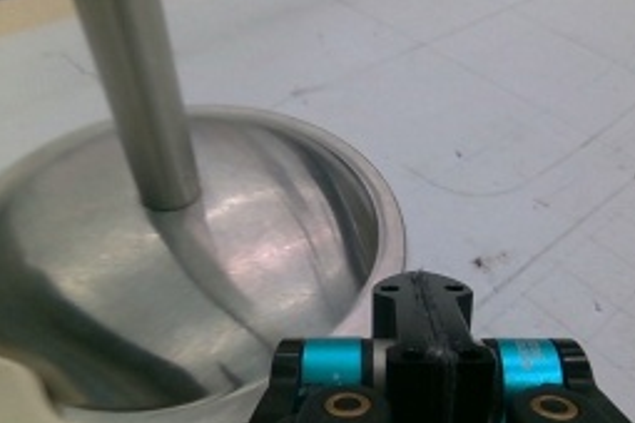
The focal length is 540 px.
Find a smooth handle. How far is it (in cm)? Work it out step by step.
Position in the image: (153, 128)
Edges: (112, 107), (178, 85)
Apparent span = √((178 - 112)² + (107 - 85)²) = 70 px
True span ≈ 1.7 cm
Distance from the camera = focal length × true span / apparent span = 540 × 1.7 / 70 = 13.1 cm
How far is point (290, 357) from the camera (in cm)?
8.4
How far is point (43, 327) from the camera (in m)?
0.15
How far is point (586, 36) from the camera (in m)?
0.29
